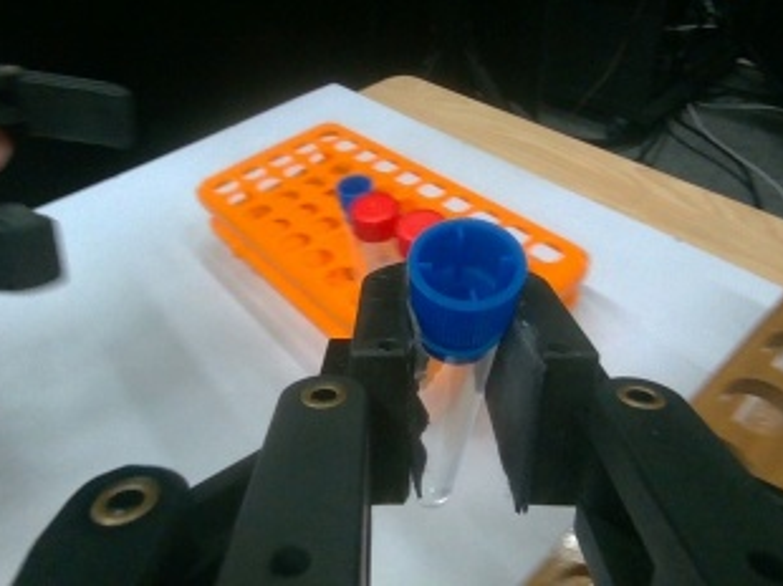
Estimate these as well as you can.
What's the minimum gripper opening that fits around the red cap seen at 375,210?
1.8 centimeters
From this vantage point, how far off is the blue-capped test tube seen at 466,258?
8.5 centimeters
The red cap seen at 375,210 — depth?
21.8 centimeters
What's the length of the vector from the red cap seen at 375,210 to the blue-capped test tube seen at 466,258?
13.7 centimeters
